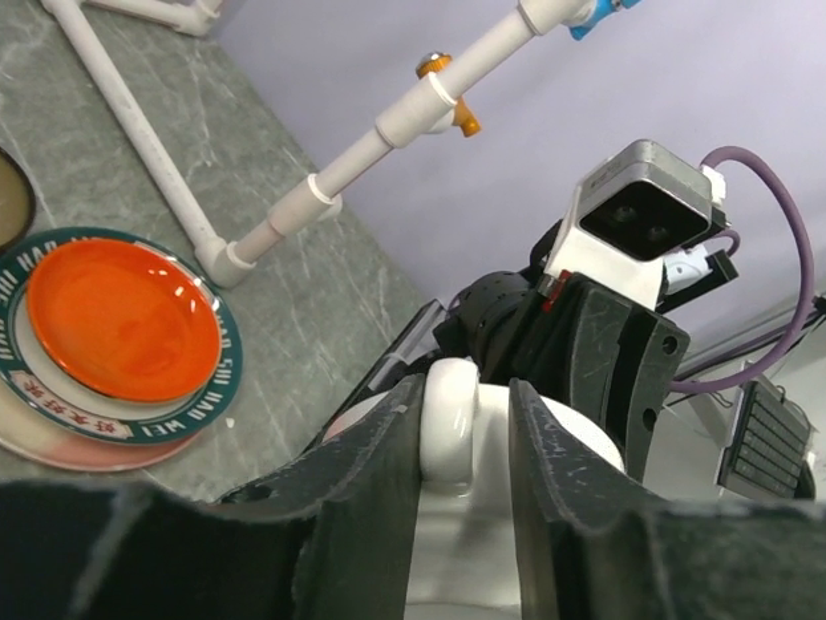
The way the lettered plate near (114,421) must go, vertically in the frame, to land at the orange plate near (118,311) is up.
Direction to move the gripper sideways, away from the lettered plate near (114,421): right.
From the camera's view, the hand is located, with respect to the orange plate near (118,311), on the right.
